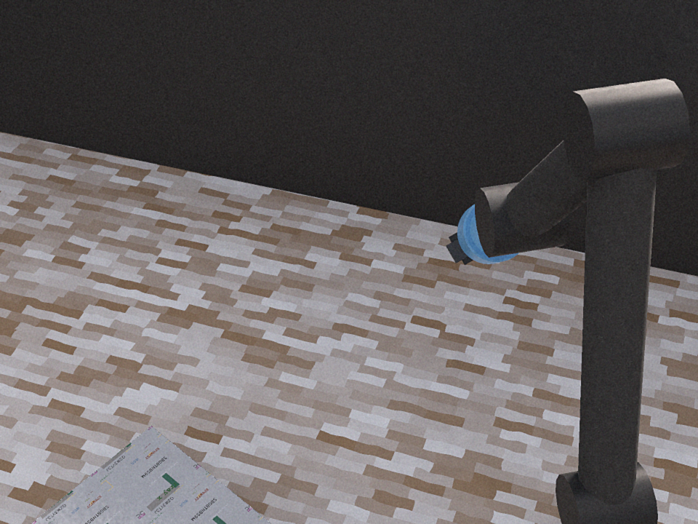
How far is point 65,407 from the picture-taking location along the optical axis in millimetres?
1085

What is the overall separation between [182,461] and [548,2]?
581 mm

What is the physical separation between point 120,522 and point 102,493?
39 mm

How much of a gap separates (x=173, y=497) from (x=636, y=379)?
0.45 meters

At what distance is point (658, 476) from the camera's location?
1.00 m

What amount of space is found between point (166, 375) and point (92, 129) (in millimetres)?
428

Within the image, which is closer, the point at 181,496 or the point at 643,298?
the point at 643,298

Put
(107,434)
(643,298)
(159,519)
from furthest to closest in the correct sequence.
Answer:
(107,434) → (159,519) → (643,298)

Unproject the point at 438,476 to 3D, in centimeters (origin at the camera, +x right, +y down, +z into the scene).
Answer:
(8.9, 21.4, 100.8)

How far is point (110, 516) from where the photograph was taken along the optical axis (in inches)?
36.36

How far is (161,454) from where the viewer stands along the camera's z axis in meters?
0.97

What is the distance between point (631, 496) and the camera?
0.78m

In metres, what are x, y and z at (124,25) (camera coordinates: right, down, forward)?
(-0.273, -0.288, 1.228)

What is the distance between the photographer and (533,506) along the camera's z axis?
38.58 inches

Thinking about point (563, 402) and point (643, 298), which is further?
point (563, 402)

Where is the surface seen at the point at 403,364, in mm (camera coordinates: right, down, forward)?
(61, 113, 1113)

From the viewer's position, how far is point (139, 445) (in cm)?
97.8

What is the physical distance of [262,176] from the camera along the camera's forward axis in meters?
1.32

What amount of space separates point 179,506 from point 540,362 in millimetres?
424

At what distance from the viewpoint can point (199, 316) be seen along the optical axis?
46.19 inches

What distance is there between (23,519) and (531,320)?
1.912ft

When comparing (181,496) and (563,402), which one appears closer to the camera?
(181,496)

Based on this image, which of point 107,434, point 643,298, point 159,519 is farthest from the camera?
point 107,434
